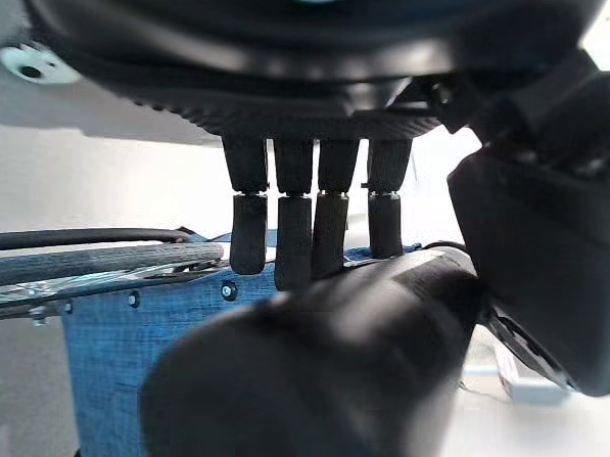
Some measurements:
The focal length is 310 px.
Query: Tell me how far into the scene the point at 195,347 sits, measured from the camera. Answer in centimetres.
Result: roughly 5 cm
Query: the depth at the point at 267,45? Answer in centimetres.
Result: roughly 5 cm
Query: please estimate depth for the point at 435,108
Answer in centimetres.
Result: roughly 7 cm
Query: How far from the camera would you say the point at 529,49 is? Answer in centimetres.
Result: roughly 5 cm
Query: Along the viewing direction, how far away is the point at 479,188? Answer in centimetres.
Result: roughly 6 cm
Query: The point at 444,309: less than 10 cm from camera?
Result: yes
